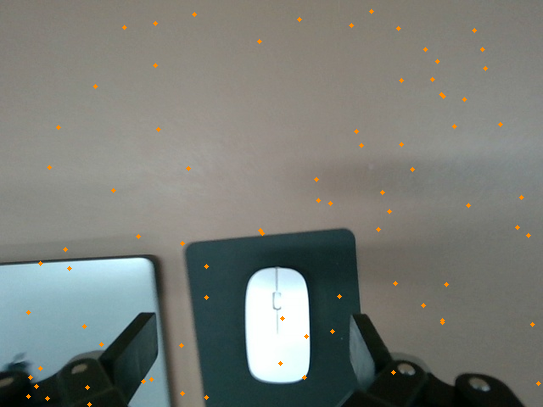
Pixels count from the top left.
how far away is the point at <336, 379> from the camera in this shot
323 millimeters, roughly.
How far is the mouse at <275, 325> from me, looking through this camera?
The mouse at <275, 325> sits about 303 millimeters away.
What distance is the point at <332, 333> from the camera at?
I'd estimate 318 millimeters.
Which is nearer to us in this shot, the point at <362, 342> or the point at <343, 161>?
Looks like the point at <362, 342>.
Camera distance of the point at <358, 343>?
That's 138 millimeters.
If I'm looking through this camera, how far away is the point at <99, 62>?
Roughly 306 millimeters from the viewpoint.
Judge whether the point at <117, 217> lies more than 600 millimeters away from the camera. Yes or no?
no
